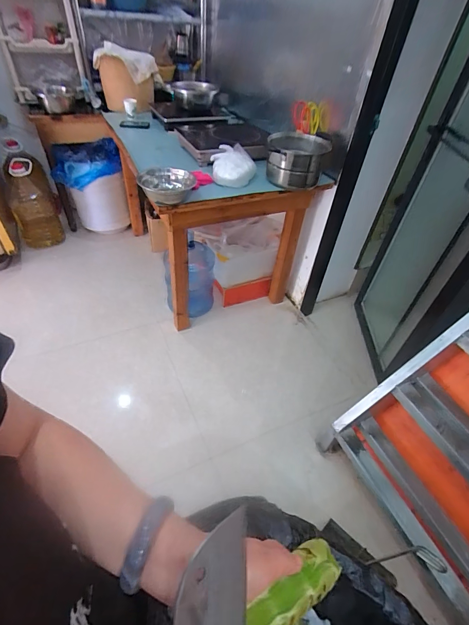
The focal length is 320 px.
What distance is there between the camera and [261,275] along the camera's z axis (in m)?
1.891

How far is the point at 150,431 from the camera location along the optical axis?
1.397 metres

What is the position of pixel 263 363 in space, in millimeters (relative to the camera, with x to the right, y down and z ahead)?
(153, 270, 1677)

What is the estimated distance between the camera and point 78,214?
2418 mm

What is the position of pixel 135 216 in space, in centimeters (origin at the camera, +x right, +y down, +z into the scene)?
(-72.0, -69.7, 231.3)

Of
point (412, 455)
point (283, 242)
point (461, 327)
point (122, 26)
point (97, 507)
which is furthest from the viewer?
point (122, 26)

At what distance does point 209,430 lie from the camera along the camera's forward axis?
142.1cm

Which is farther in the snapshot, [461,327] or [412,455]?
[412,455]

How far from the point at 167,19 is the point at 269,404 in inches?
91.92

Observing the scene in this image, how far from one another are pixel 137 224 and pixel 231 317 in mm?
1098

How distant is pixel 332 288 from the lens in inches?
82.52

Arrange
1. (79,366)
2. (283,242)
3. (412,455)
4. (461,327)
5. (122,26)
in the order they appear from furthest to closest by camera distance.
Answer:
(122,26)
(283,242)
(79,366)
(412,455)
(461,327)

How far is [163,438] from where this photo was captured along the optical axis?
1386 millimetres

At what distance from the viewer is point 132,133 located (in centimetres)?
184.3

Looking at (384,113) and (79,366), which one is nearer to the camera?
(384,113)

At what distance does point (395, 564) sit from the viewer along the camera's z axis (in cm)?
112.1

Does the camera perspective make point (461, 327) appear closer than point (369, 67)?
Yes

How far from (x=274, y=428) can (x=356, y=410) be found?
424 millimetres

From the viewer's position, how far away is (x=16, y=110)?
213.2 centimetres

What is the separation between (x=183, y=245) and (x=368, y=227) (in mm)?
1072

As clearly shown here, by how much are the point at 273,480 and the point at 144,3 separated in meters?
2.842

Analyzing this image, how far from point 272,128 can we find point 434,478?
6.125ft

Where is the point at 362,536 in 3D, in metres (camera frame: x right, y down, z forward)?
(0.472, 0.827, 1.175)
